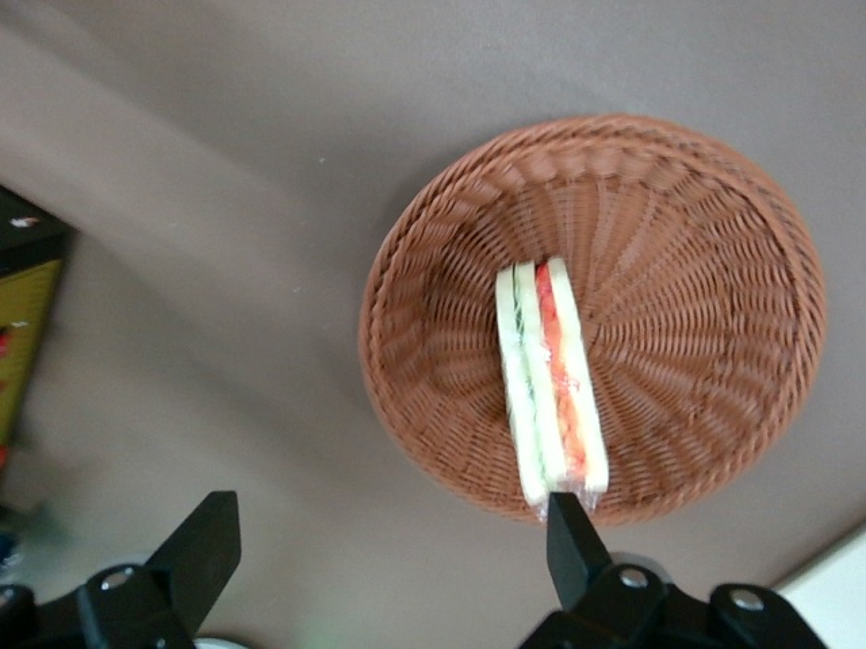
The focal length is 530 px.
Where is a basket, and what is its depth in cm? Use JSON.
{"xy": [686, 249], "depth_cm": 35.0}
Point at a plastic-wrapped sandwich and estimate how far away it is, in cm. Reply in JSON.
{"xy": [548, 386], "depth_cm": 31.8}
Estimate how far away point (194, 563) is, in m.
0.12
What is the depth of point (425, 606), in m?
0.53
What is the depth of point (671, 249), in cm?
35.0
